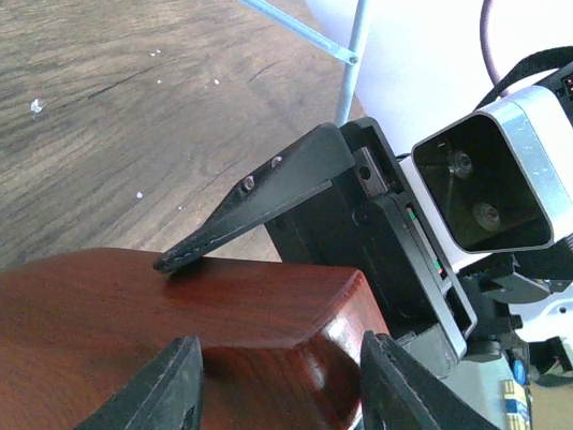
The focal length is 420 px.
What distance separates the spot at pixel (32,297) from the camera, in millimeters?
approximately 163 mm
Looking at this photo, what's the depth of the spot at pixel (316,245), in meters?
approximately 0.179 m
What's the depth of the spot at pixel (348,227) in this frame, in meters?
approximately 0.168 m
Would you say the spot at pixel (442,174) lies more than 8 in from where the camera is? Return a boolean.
false
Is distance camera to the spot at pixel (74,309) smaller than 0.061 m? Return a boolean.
false
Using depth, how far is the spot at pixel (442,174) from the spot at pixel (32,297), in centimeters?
approximately 16.2 cm
